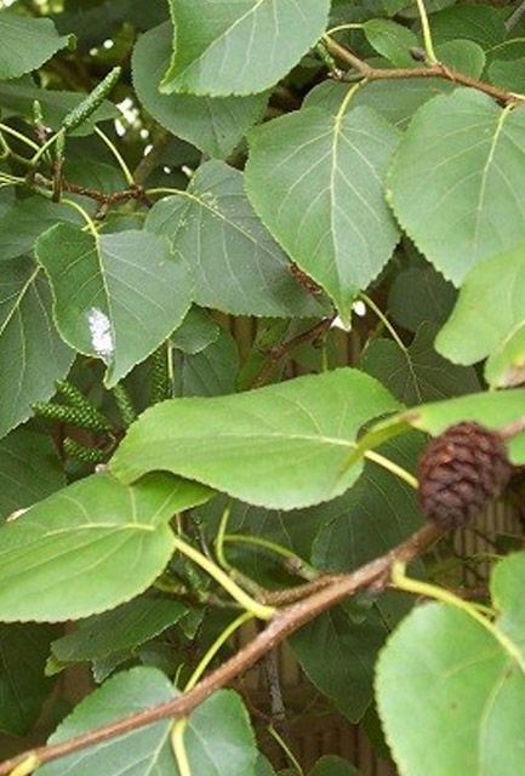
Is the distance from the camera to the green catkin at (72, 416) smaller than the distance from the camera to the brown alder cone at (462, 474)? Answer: Nope
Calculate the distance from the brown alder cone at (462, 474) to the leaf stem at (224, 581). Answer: About 0.060 m.
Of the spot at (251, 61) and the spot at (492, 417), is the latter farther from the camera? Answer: Nope
